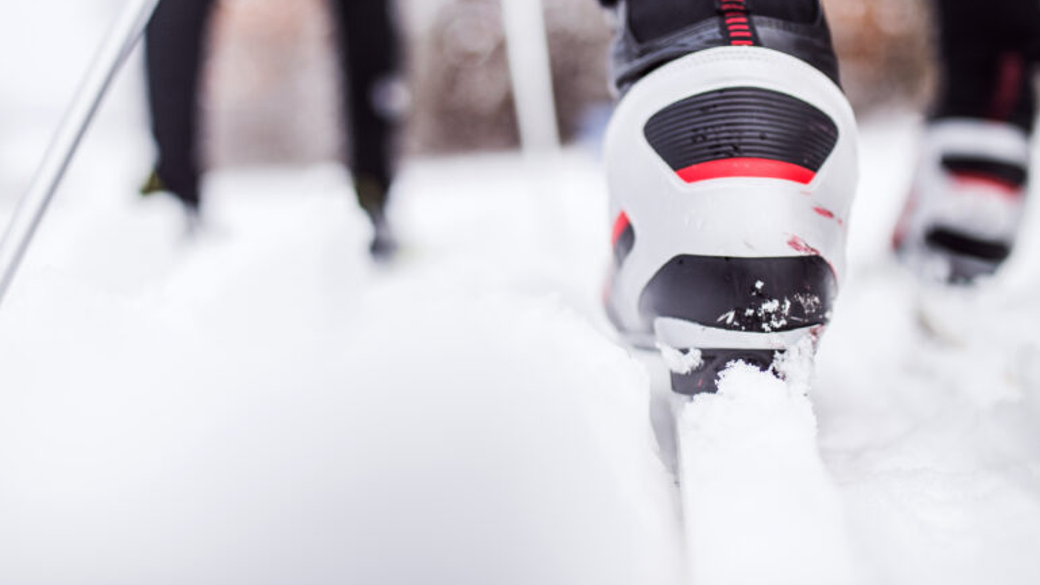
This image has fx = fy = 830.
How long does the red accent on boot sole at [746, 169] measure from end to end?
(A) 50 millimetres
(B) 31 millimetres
A
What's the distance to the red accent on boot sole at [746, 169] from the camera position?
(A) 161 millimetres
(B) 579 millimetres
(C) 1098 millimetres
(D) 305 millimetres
D
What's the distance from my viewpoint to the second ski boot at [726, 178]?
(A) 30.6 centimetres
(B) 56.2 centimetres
A
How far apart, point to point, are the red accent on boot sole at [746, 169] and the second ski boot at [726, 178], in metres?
0.008 metres
